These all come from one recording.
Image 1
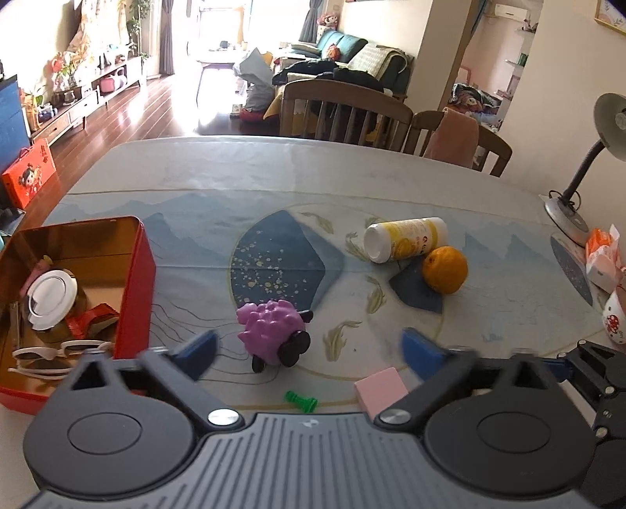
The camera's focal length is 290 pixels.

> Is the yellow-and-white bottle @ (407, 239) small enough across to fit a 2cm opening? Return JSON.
{"value": false}
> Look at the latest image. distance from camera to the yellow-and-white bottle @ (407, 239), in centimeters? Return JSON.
{"value_cm": 31.4}
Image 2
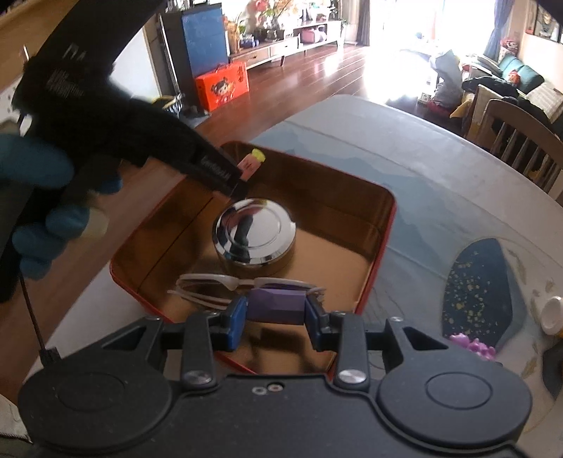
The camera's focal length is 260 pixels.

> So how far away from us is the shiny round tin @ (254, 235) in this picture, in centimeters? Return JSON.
{"value_cm": 22.5}
